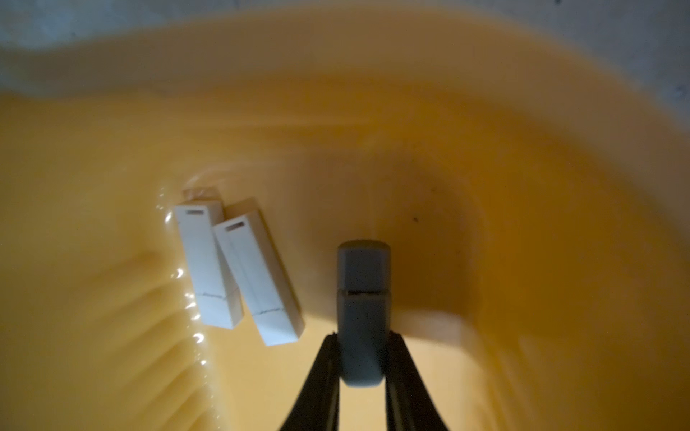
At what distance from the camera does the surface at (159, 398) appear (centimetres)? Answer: Roughly 10.4 centimetres.
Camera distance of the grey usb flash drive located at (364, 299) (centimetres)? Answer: Looks like 7.9 centimetres.
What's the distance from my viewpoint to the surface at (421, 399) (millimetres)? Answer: It's 63 millimetres away.
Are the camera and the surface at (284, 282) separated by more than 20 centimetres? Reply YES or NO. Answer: NO.
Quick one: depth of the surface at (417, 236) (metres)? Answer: 0.091 metres from the camera.
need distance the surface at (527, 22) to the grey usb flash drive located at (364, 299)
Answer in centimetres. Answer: About 9.2 centimetres, straight-line.
